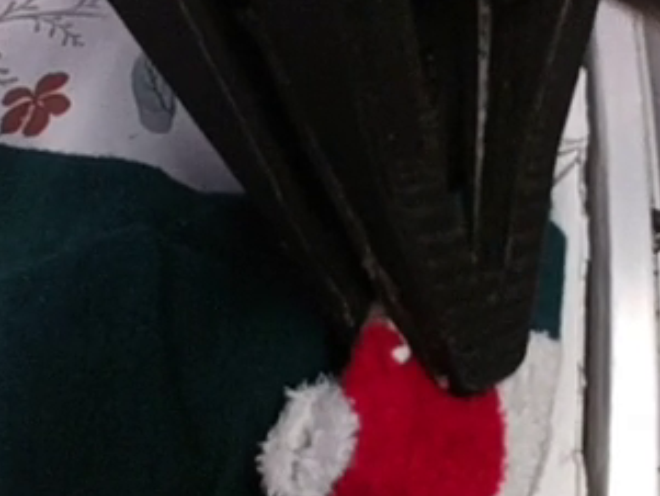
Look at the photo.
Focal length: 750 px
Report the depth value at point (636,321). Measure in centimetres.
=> approximately 12.8cm
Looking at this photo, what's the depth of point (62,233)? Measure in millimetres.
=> approximately 129mm
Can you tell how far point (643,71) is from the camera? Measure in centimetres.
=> approximately 15.8cm
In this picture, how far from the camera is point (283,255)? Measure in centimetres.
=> approximately 12.5cm
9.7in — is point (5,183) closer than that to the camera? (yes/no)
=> yes
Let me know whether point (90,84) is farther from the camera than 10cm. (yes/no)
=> yes
